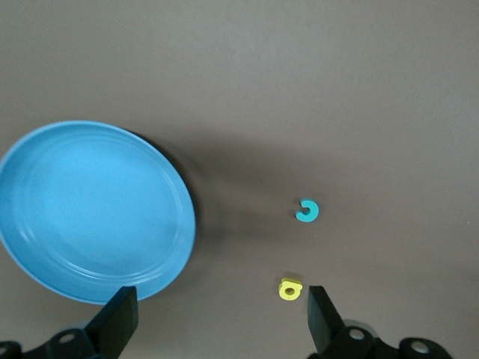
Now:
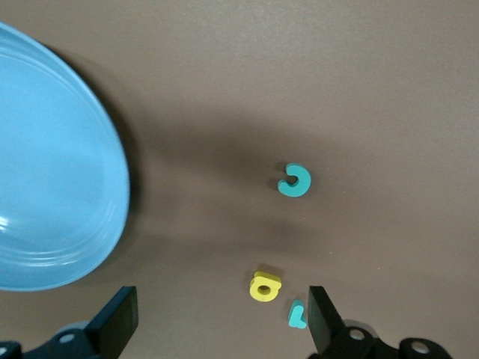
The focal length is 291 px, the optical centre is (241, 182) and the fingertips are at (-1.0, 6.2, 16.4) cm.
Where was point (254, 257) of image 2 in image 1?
[280, 267]
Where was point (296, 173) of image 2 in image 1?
[308, 206]
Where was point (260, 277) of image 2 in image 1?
[286, 282]
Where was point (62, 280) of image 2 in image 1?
[143, 294]
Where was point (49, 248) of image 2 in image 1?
[129, 272]
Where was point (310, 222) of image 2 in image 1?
[320, 238]
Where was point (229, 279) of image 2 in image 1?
[263, 285]
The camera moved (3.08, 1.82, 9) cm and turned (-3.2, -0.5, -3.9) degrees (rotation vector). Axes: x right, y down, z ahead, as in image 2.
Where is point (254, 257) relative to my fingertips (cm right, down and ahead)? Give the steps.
In image 1: (280, 267)
Lens distortion: small
Without the rotation = (280, 267) rotated by (3.2, 0.5, 3.9) degrees = (277, 252)
Parallax in x = 277 - 254 = 23 px
Pixels from centre = 277 - 241 = 36 px
Depth = (focal length × move right - pixels from centre × move ahead) / parallax = (291 × 3.08 - 36 × 9) / 23 = (896.28 - 324) / 23 = 572.28 / 23 = 24.9 cm
Right of the camera = (x - centre x) × depth / focal length = (254 - 241) × 24.9 / 291 = 1.1 cm
Down from the camera = (y - centre y) × depth / focal length = (257 - 182) × 24.9 / 291 = 6.4 cm
From the fingertips = (right, down, depth) - fingertips = (1.1, 6.4, 24.9) - (-1.0, 6.2, 16.4) = (2.1, 0.2, 8.5) cm
Between the fingers? no
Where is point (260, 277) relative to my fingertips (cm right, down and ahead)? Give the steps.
In image 1: (286, 282)
Lens distortion: small
Without the rotation = (286, 282) rotated by (3.2, 0.5, 3.9) degrees = (282, 267)
Parallax in x = 282 - 260 = 22 px
Pixels from centre = 282 - 241 = 41 px
Depth = (focal length × move right - pixels from centre × move ahead) / parallax = (291 × 3.08 - 41 × 9) / 22 = (896.28 - 369) / 22 = 527.28 / 22 = 24.0 cm
Right of the camera = (x - centre x) × depth / focal length = (260 - 241) × 24.0 / 291 = 1.6 cm
Down from the camera = (y - centre y) × depth / focal length = (277 - 182) × 24.0 / 291 = 7.8 cm
From the fingertips = (right, down, depth) - fingertips = (1.6, 7.8, 24.0) - (-1.0, 6.2, 16.4) = (2.6, 1.6, 7.6) cm
Between the fingers? no
